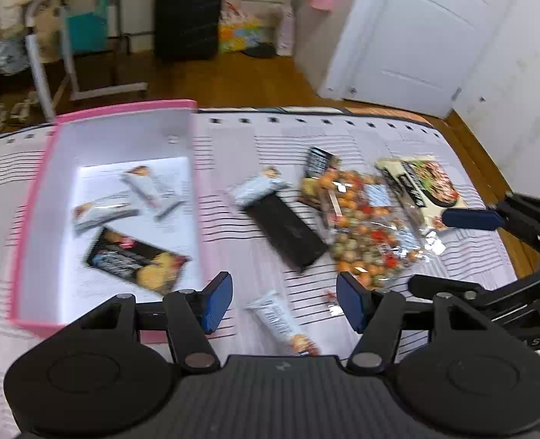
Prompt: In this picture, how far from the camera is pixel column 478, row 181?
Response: Maybe 54.3 in.

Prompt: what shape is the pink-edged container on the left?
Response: rectangular

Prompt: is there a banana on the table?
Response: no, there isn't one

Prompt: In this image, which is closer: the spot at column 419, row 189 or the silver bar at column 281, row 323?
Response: The silver bar is closer to the camera.

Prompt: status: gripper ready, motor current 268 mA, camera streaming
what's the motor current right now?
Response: 268 mA

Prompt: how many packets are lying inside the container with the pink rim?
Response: there are three packets in it.

